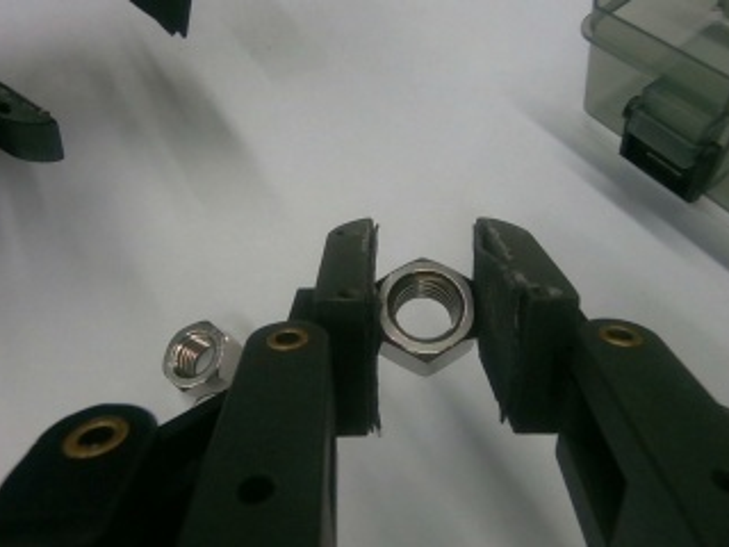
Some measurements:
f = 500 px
Find out if point <265, 46> is farther than 50 cm from the camera
(1) No
(2) Yes
Answer: (1)
Which of the two, point <269, 140> or point <625, 349>, is further from the camera?
(1) point <625, 349>
(2) point <269, 140>
Answer: (2)
how far point <269, 140> from point <625, 349>
(1) 33.4 cm
(2) 17.1 cm
Answer: (2)
Point <433, 304> and point <3, 62>: which one is nearer to the camera?
(1) point <433, 304>
(2) point <3, 62>
Answer: (1)
